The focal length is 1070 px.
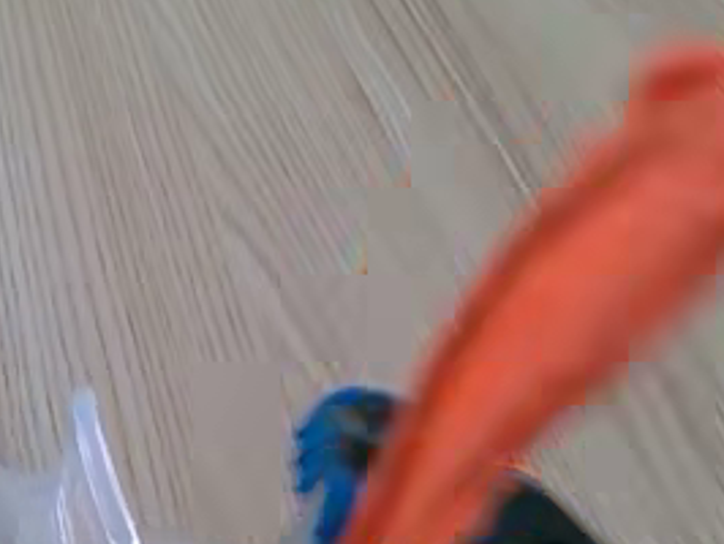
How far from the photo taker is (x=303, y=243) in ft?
1.067

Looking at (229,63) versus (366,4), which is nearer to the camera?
(229,63)

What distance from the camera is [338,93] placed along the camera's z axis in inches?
14.84

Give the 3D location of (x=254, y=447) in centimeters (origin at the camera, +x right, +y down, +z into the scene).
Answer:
(-2.8, 4.5, 27.2)

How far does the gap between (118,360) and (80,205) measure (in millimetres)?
63

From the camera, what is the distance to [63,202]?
32.5cm

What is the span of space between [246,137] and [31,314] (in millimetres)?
100

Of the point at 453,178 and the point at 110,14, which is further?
the point at 110,14

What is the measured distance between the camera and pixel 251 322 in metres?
0.301

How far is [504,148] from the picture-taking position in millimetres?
366

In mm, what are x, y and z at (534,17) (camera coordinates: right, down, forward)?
(62, -93, 420)

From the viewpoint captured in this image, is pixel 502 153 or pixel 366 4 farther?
pixel 366 4

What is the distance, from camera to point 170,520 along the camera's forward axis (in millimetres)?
254

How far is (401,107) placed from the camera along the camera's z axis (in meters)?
0.376

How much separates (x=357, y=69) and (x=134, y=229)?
110 mm

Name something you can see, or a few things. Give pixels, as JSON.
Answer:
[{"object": "strip", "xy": [548, 297]}]

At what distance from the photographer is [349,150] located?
357 millimetres

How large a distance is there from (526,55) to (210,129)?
12.1cm
